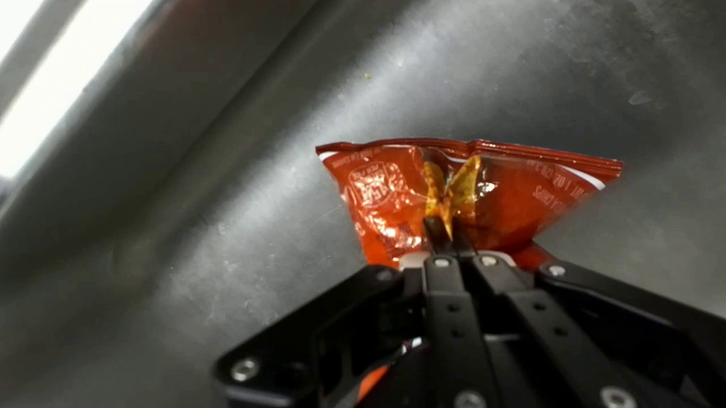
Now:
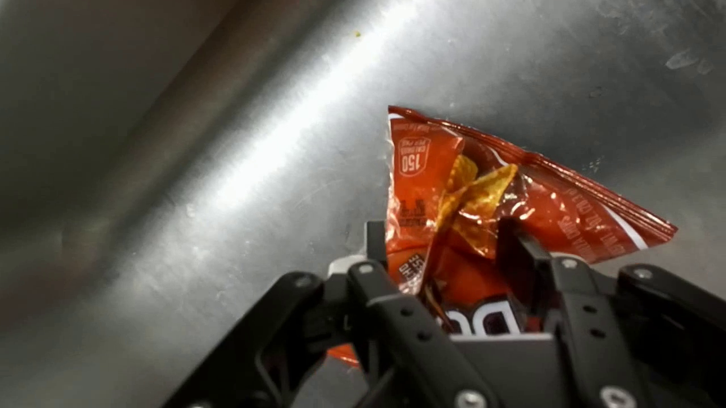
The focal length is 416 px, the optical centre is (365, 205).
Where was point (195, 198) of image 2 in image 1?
[226, 218]
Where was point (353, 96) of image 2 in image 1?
[364, 128]
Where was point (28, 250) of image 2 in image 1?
[87, 266]
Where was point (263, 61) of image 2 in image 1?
[287, 100]
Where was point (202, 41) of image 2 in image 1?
[239, 87]
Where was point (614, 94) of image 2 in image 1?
[586, 126]
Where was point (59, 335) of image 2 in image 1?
[113, 340]
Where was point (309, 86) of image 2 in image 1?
[327, 120]
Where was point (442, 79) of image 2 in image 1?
[441, 114]
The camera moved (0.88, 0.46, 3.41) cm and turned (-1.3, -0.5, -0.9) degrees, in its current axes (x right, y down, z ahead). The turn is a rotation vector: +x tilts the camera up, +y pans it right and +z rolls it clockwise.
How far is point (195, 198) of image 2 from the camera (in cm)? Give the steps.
In image 1: (226, 218)
Lens distortion: small
Corrected for the turn = (226, 218) rotated by (1.3, 0.5, 0.9) degrees = (230, 206)
Shift in x = 230 - 195 = 35 px
Pixels from centre = 230 - 365 = -135 px
Depth = (focal length * move right - pixels from centre * move ahead) / shift = (416 * 0.88 - (-135) * 3.41) / 35 = (366.08 - (-460.35)) / 35 = 826.43 / 35 = 23.6 cm
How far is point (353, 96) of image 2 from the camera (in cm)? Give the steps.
In image 1: (364, 128)
Lens distortion: small
Corrected for the turn = (364, 128) rotated by (1.3, 0.5, 0.9) degrees = (369, 118)
Shift in y = 118 - 96 = 22 px
Pixels from centre = 118 - 205 = -87 px
Depth = (focal length * move down - pixels from centre * move ahead) / shift = (416 * 0.46 - (-87) * 3.41) / 22 = (191.36 - (-296.67)) / 22 = 488.03 / 22 = 22.2 cm
